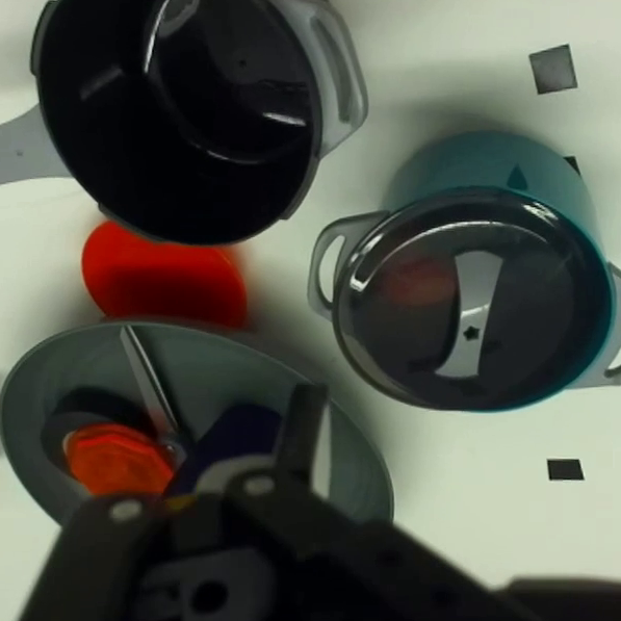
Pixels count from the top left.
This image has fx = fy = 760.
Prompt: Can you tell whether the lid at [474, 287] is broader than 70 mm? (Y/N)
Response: Y

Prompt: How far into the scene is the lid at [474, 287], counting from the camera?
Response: 306 mm

